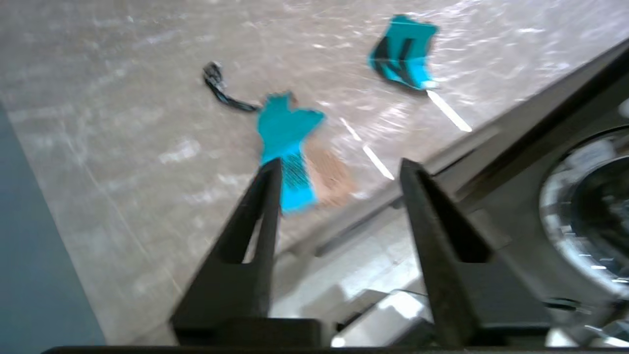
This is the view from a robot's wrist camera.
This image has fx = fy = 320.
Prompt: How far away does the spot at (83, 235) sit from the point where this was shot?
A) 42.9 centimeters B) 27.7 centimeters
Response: B

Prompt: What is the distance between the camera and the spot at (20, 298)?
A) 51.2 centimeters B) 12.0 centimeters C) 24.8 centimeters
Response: C

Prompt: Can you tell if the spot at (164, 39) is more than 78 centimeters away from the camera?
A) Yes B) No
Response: B

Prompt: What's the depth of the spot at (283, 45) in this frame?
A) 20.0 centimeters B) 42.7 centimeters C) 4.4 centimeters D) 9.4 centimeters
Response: B

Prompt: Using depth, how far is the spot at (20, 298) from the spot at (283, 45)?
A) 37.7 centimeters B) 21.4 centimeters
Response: A

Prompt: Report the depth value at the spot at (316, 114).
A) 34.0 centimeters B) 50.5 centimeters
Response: A

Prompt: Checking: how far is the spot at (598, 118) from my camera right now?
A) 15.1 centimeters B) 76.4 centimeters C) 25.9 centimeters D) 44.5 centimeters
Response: B

